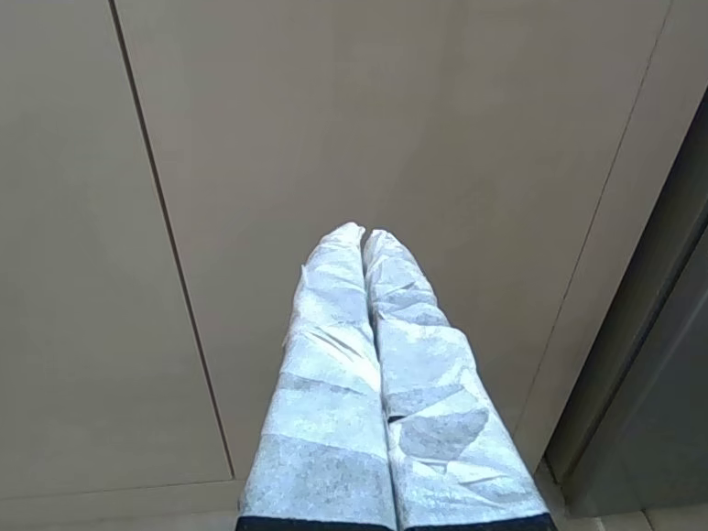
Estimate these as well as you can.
Pick the nearer of point (230, 270) and point (12, 211). Tell me briefly. Answer: Should be point (12, 211).
Pick the nearer of point (669, 439) and the cabinet door seen at (391, 82). Tell me briefly. Answer: Should be the cabinet door seen at (391, 82).
Pick the nearer of point (200, 382) and point (705, 42). Tell me briefly. Answer: Should be point (705, 42).
